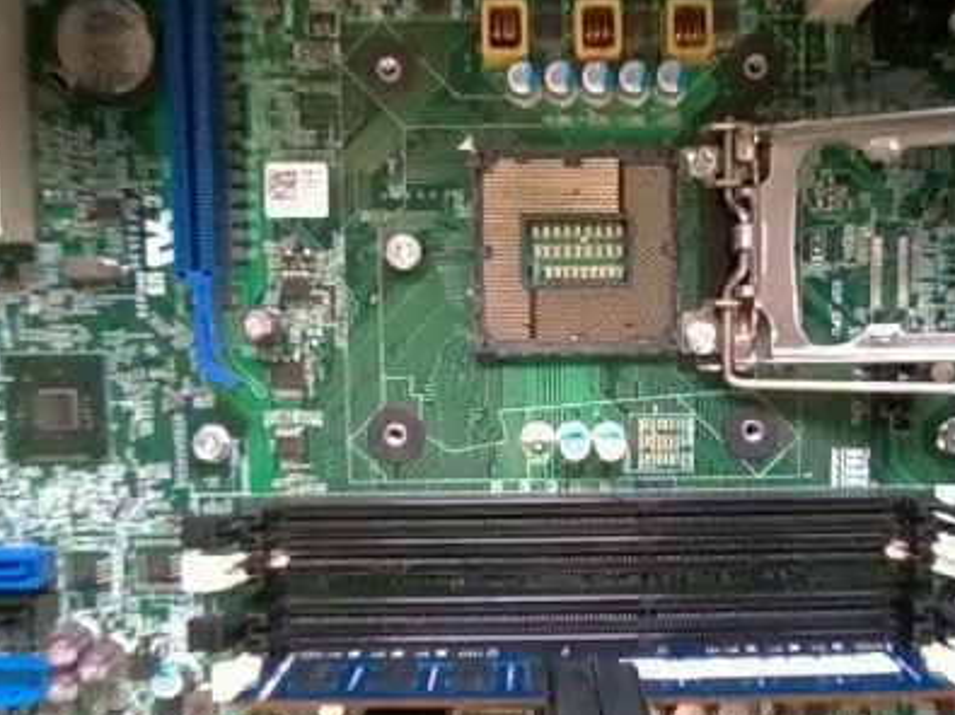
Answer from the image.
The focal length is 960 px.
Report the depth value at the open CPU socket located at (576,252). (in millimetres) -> 198 millimetres.
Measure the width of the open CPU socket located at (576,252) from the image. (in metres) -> 0.040 metres.
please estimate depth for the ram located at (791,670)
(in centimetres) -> 19.0 centimetres.
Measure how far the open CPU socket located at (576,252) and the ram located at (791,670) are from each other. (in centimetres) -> 9.5 centimetres.
